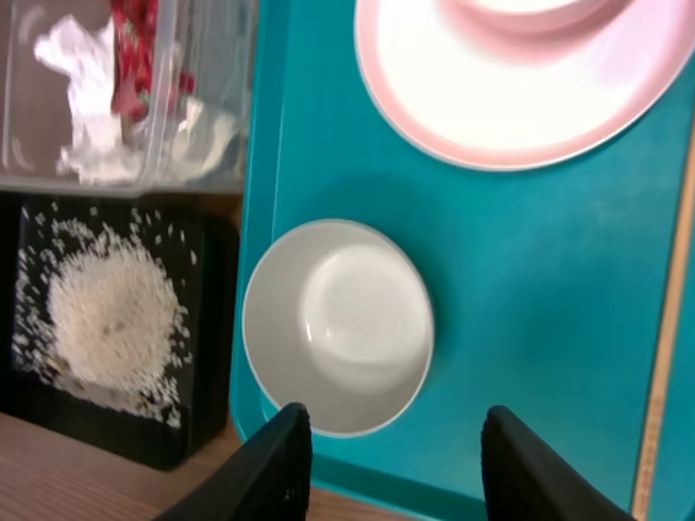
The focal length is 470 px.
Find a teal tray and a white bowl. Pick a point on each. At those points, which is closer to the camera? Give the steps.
Teal tray: at (556, 333), depth ≈ 26.4 cm
White bowl: at (340, 326), depth ≈ 31.0 cm
Depths: 26.4 < 31.0
Closer: teal tray
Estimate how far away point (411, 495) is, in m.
0.289
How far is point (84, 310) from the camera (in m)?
0.399
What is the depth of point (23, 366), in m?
0.435
